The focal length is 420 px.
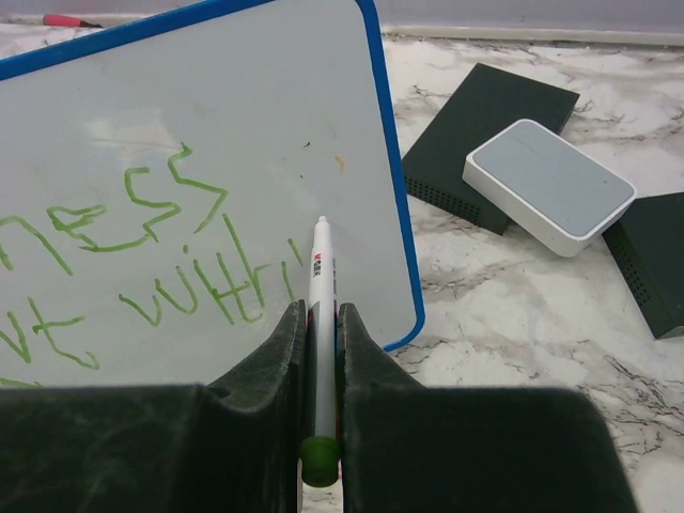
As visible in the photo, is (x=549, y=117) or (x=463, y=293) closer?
(x=463, y=293)

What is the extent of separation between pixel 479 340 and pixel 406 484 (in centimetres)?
27.9

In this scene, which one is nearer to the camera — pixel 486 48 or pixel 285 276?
pixel 285 276

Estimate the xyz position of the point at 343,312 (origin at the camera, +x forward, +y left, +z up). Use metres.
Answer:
(0.135, 0.001, -0.017)

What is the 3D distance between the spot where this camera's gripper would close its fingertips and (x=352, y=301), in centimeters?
9.4

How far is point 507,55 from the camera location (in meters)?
0.447

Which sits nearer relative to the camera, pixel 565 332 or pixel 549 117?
pixel 565 332

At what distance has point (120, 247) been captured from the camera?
0.189m

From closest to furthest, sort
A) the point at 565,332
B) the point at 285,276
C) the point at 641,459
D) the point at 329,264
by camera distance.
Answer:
the point at 329,264, the point at 285,276, the point at 641,459, the point at 565,332

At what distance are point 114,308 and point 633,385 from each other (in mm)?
311

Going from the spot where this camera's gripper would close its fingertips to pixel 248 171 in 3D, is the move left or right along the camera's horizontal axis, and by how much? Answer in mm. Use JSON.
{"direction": "left", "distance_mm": 37}

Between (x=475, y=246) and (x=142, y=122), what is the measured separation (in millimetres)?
250

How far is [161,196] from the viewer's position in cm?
18.0

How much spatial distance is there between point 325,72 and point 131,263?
123mm

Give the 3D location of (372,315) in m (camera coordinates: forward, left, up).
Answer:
(0.254, -0.016, -0.034)

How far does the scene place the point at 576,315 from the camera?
29.4 cm

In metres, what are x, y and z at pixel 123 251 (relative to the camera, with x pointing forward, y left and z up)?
(0.191, 0.102, 0.004)

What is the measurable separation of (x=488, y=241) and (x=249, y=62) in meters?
0.234

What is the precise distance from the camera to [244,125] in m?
0.175

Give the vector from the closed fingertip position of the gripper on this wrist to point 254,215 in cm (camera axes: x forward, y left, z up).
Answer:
(4.8, 3.7, 4.0)

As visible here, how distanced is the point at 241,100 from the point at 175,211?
0.056 metres

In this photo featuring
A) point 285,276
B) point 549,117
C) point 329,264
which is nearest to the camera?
point 329,264

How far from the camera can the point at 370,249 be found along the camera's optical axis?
0.226 meters

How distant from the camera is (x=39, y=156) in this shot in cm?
16.2

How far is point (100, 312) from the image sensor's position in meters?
0.204

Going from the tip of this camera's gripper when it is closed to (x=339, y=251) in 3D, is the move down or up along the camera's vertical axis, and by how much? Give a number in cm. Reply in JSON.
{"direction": "up", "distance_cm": 2.4}

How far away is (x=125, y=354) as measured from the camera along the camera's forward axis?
0.221m
